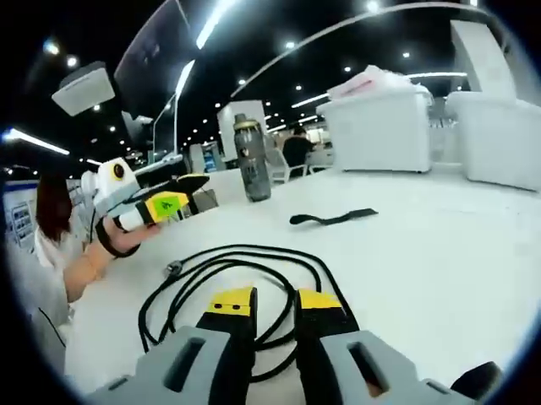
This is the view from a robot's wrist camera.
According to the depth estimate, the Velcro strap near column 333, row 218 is 0.26 metres from the camera.
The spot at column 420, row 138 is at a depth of 0.38 metres.
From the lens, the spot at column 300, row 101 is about 4.82 metres away.
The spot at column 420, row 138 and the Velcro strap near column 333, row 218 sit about 0.41 metres from each other.
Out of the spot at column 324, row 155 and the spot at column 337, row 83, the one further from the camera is the spot at column 337, row 83.
